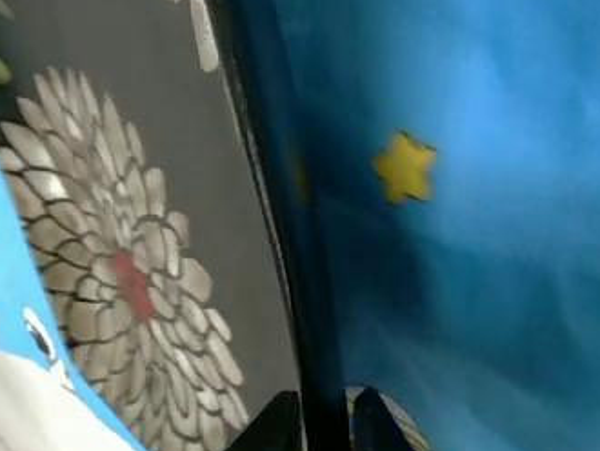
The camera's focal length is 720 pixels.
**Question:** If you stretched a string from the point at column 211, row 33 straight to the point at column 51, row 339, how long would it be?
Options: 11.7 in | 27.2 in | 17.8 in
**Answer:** 11.7 in

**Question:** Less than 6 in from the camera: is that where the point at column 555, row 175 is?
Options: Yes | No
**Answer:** Yes

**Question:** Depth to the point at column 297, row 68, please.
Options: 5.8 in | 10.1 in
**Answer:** 5.8 in

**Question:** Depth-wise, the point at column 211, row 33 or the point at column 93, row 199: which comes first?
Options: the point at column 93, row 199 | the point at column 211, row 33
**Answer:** the point at column 211, row 33

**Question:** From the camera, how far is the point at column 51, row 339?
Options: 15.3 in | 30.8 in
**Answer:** 15.3 in

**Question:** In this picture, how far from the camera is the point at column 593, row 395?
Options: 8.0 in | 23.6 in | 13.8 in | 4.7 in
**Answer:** 4.7 in

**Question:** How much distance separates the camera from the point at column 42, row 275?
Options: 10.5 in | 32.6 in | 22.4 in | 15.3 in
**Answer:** 10.5 in

